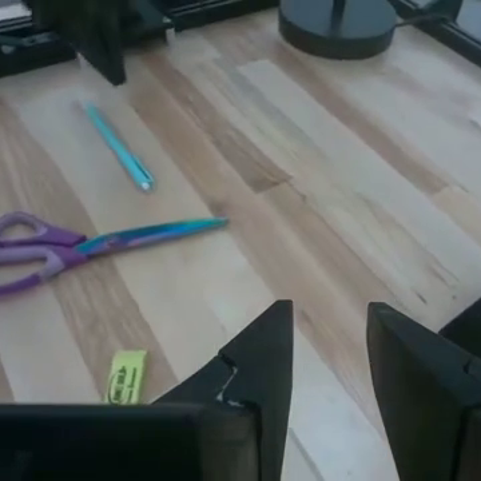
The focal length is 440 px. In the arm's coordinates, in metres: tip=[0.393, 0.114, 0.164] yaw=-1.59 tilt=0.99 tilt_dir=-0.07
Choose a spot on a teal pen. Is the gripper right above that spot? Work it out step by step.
Teal pen: at (138, 173)
Going straight down, the gripper lands at: (285, 455)
Gap right in the image ≈ -0.133 m
Gap up in the image ≈ 0.228 m
Image right, in the arm's axes = (cos(yaw), sin(yaw)) = (cos(-1.59), sin(-1.59)) = (-0.019, -1.000)
Image up, in the arm's axes = (-sin(yaw), cos(yaw)) = (1.000, -0.019)
Move = gap right × image right + gap up × image up = -0.133 × (-0.019, -1.000) + 0.228 × (1.000, -0.019) = (0.231, 0.129) m
New position = tip + move = (0.393, 0.114) + (0.231, 0.129) = (0.624, 0.243) m
Length of the move = √(0.231² + 0.129²) = 0.265 m
Lined up (within 0.02 m)? 0.265 ≥ 0.02, so no
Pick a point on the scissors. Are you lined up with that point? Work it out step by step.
Scissors: at (58, 246)
Going straight down, the gripper lands at: (285, 455)
Gap right in the image ≈ -0.174 m
Gap up in the image ≈ 0.140 m
Image right, in the arm's axes = (cos(yaw), sin(yaw)) = (cos(-1.59), sin(-1.59)) = (-0.019, -1.000)
Image up, in the arm's axes = (-sin(yaw), cos(yaw)) = (1.000, -0.019)
Move = gap right × image right + gap up × image up = -0.174 × (-0.019, -1.000) + 0.140 × (1.000, -0.019) = (0.143, 0.171) m
New position = tip + move = (0.393, 0.114) + (0.143, 0.171) = (0.536, 0.285) m
Length of the move = √(0.143² + 0.171²) = 0.223 m
Lined up (within 0.02 m)? 0.223 ≥ 0.02, so no
